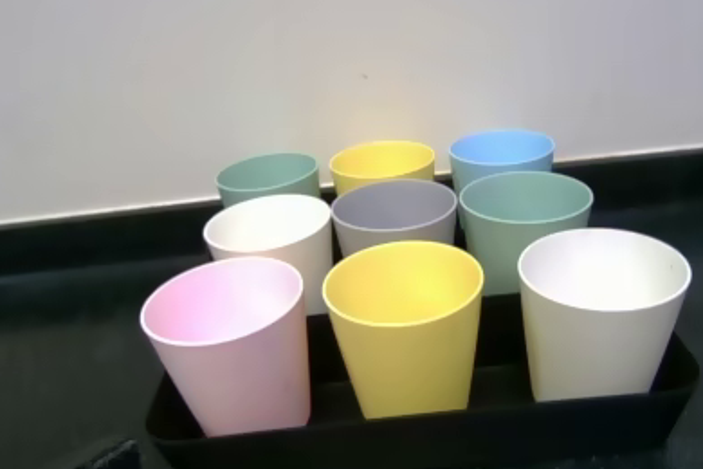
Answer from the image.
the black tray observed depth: 26.8 centimeters
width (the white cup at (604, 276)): 6.4 centimeters
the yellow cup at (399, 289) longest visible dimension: 8.8 centimeters
